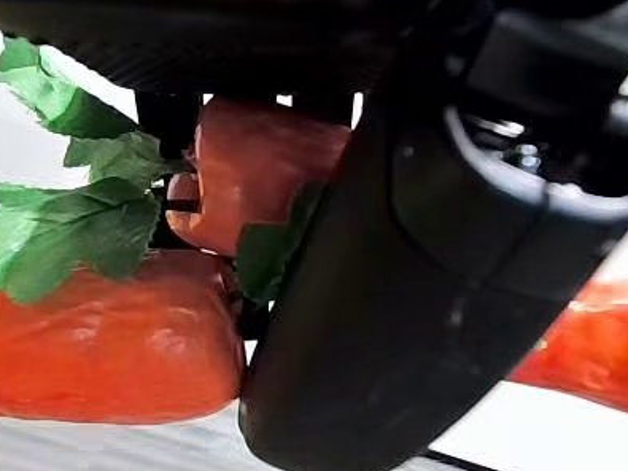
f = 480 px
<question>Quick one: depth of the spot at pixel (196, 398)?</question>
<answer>3.5 inches</answer>
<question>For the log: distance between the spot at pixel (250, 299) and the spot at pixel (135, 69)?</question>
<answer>1.7 inches</answer>
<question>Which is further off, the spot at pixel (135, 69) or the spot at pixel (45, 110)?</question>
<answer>The spot at pixel (45, 110)</answer>
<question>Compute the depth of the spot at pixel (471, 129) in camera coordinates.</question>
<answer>1.9 inches</answer>
